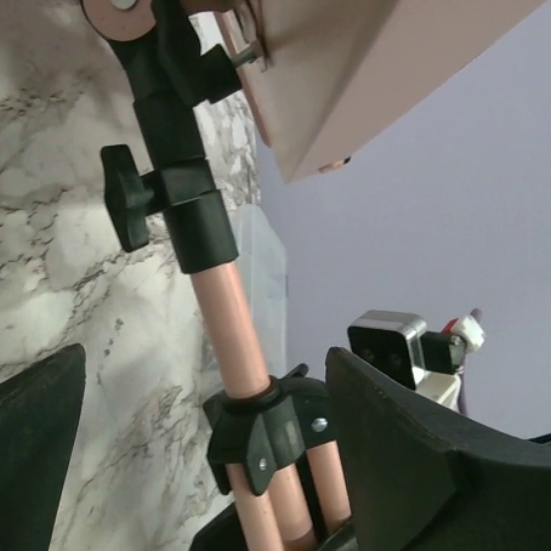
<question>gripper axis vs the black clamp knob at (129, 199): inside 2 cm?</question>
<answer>nope</answer>
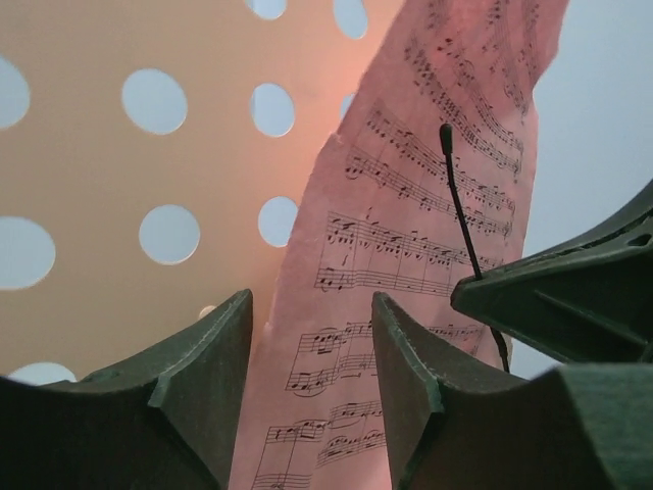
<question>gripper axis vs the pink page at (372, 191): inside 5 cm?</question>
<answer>yep</answer>
